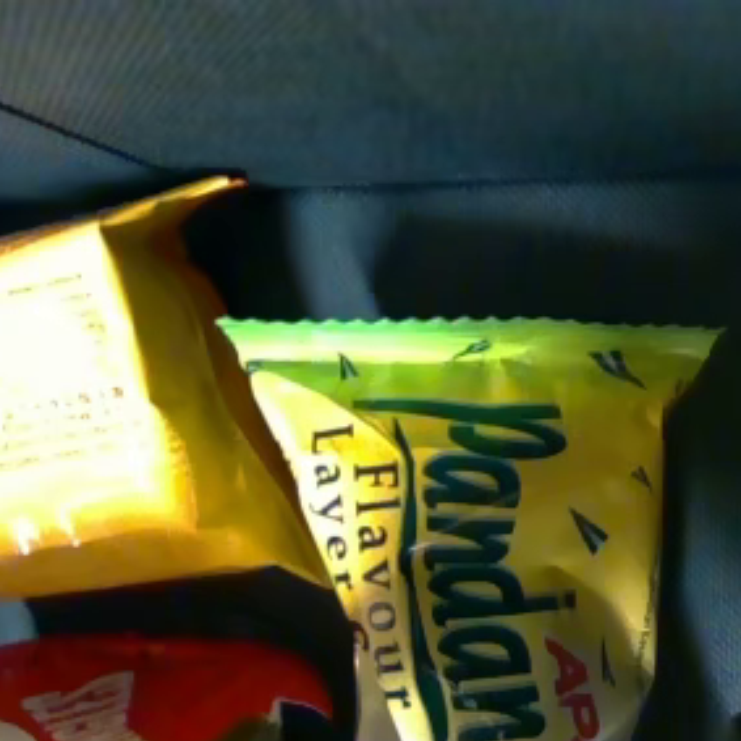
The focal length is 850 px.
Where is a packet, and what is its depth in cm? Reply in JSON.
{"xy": [9, 383], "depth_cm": 10.1}
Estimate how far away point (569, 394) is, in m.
0.09
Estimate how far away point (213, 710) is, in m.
0.11
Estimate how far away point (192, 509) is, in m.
0.10
